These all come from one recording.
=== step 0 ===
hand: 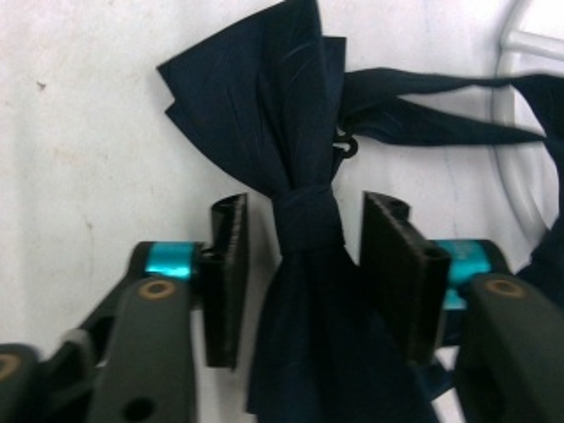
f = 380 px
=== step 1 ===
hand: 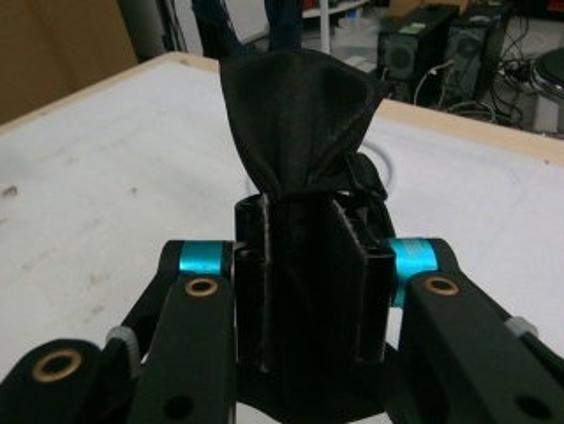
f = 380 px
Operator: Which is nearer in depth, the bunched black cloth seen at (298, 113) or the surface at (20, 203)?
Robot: the bunched black cloth seen at (298, 113)
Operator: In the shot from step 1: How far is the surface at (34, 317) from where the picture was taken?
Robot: 27.4 cm
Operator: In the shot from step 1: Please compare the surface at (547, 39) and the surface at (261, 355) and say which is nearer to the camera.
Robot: the surface at (261, 355)
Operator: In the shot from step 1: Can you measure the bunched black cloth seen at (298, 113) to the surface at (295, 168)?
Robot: 1.7 cm
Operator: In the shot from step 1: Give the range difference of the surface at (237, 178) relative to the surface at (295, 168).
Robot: 27.1 cm
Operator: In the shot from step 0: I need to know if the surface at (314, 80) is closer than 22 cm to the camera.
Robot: yes
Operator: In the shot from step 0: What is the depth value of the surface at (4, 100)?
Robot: 10.5 cm
